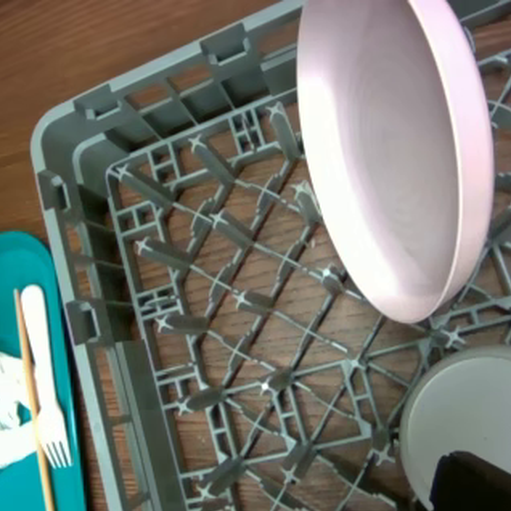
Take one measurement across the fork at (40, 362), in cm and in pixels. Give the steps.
Actual size ≈ 15.5 cm
Edges: (28, 287), (58, 466)
Size in pixels = √((58 − 28)² + (466 − 287)²) = 181 px
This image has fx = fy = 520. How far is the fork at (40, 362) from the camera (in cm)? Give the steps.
Distance = focal length × actual size / size in pixels = 520 × 15.5 / 181 = 44.5 cm
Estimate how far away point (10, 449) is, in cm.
44.5
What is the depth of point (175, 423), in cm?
40.5
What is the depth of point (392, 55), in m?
0.257
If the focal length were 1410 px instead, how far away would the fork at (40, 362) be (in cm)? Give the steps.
Distance = focal length × actual size / size in pixels = 1410 × 15.5 / 181 = 120.7 cm
